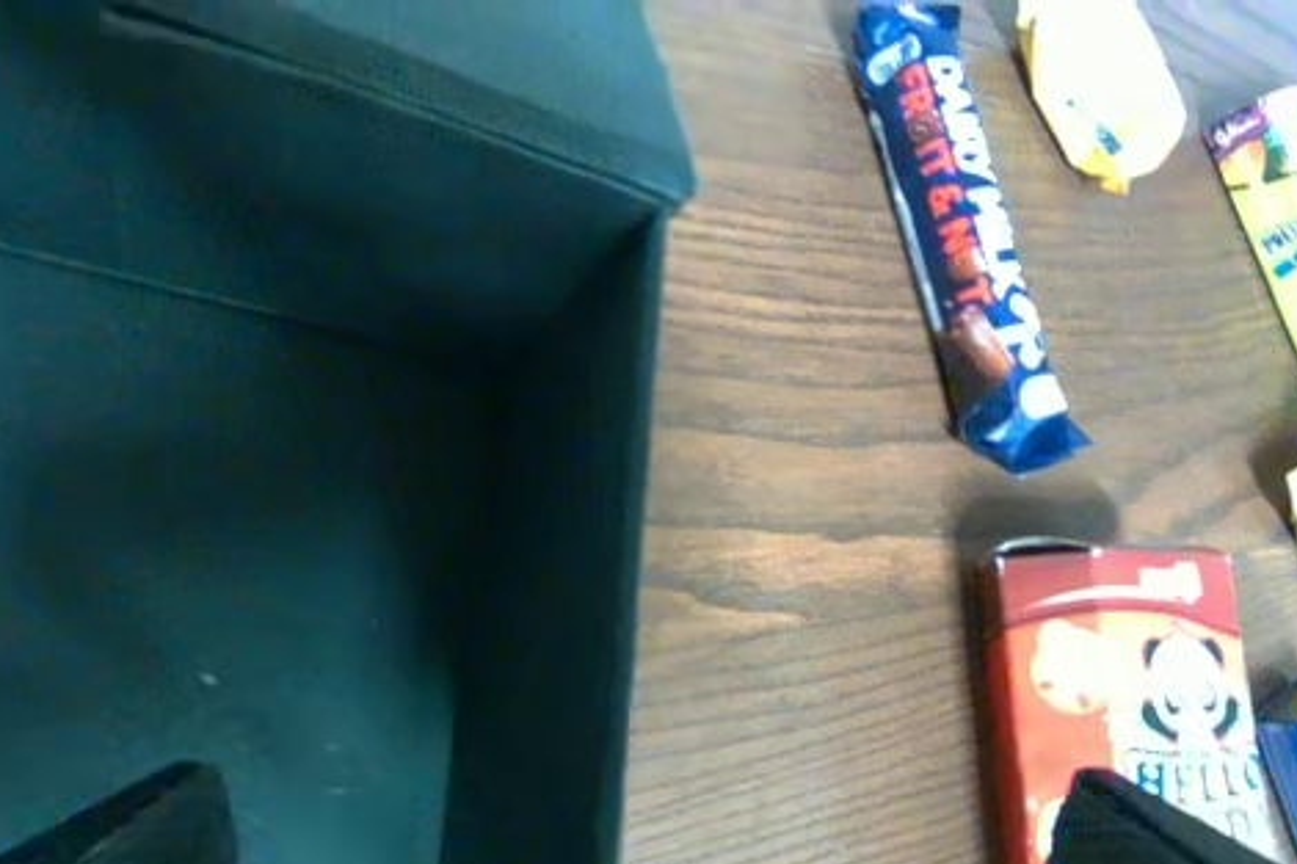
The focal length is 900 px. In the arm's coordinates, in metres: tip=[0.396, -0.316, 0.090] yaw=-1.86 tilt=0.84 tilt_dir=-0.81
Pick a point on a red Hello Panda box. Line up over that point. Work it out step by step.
Red Hello Panda box: at (1127, 746)
Spot straight below the gripper: (389, 771)
Gap right in the image: about 0.172 m
Gap up in the image: about 0.005 m
Image right, in the arm's axes = (cos(yaw), sin(yaw)) = (cos(-1.86), sin(-1.86)) = (-0.285, -0.958)
Image up, in the arm's axes = (-sin(yaw), cos(yaw)) = (0.958, -0.285)
Move = gap right * image right + gap up * image up = 0.172 * (-0.285, -0.958) + 0.005 * (0.958, -0.285) = (-0.044, -0.166) m
Goal = tip + move = (0.396, -0.316) + (-0.044, -0.166) = (0.352, -0.482) m
Distance to move = sqrt((-0.044)^2 + (-0.166)^2) = 0.172 m
Lined up already (within 0.02 m)? 0.172 >= 0.02, so no
